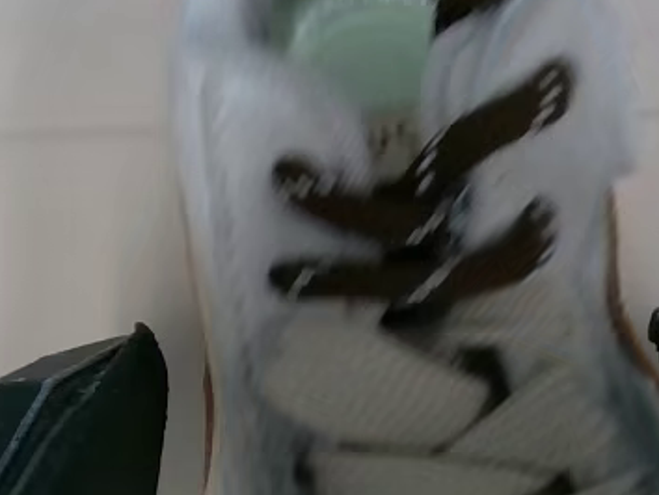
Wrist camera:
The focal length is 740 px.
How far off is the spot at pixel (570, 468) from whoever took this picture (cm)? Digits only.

7.9

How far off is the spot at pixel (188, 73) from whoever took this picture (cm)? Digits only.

10.1

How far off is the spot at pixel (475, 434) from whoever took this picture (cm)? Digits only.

7.9

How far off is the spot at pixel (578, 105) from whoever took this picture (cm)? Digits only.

8.8

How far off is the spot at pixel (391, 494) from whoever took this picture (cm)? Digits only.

7.7

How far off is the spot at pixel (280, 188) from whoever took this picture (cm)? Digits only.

9.0

